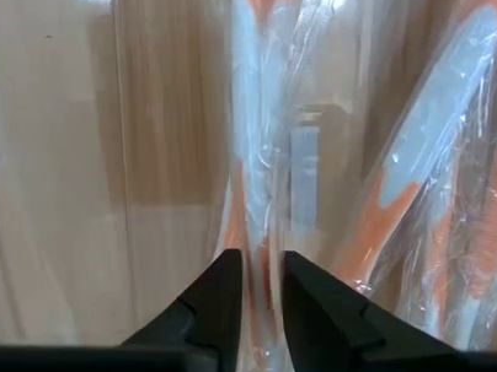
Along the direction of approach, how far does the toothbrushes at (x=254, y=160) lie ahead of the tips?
3.1 centimetres
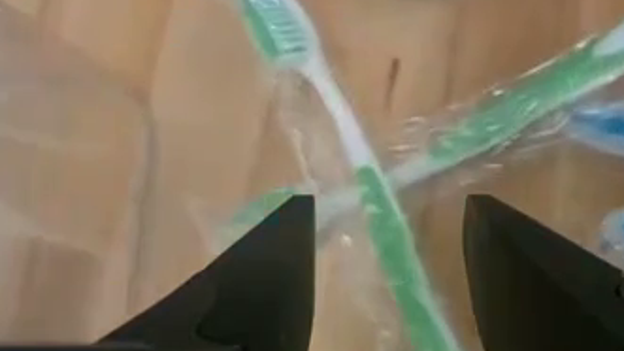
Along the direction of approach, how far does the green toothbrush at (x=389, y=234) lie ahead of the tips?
5.6 centimetres
